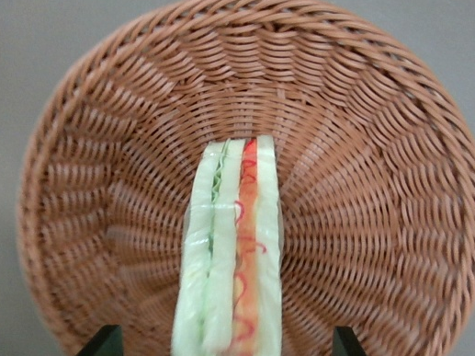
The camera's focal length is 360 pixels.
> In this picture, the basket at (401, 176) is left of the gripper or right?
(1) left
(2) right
(2)
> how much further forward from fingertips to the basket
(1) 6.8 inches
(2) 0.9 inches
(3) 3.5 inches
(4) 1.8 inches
(3)
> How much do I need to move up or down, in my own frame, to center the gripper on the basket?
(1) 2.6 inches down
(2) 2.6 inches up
(2)
